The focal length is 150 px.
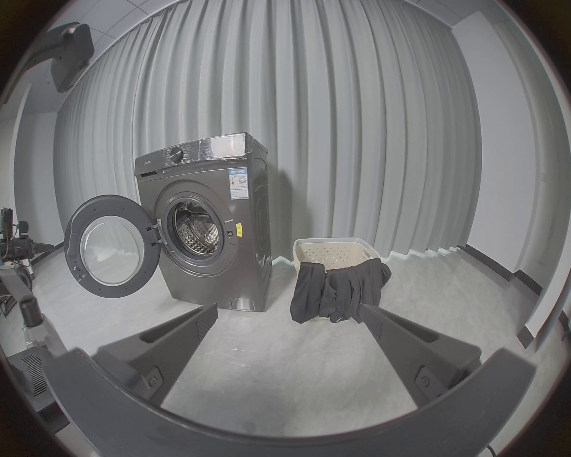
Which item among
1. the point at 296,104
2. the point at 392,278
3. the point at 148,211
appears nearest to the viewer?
the point at 148,211

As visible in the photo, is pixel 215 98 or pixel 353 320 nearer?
pixel 353 320

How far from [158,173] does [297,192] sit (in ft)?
2.736

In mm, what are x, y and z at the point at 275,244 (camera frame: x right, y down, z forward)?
(-83, 123, 1208)

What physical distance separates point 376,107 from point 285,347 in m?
1.564

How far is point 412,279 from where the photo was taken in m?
0.921

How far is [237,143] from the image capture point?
0.489m

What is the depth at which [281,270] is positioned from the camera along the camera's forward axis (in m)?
1.165

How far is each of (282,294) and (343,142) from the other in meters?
1.103

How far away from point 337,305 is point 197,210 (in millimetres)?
933

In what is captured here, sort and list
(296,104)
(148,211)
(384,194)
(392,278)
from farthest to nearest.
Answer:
(384,194) → (392,278) → (296,104) → (148,211)

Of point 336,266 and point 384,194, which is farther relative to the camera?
point 384,194

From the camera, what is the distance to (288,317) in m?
0.747

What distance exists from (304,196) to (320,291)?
2.392 feet

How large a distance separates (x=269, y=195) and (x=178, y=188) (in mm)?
618

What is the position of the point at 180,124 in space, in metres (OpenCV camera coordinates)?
(-0.822, -0.811, 0.920)

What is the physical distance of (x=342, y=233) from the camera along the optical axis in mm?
1166

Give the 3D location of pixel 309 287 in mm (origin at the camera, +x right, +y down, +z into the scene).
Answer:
(92, 227, 572)

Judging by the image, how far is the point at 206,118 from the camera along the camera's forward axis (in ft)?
2.889

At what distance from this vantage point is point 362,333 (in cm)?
60.6

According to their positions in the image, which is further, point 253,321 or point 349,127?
point 349,127

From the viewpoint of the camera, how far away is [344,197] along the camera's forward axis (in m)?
1.088

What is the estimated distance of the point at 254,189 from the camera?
1.933 feet
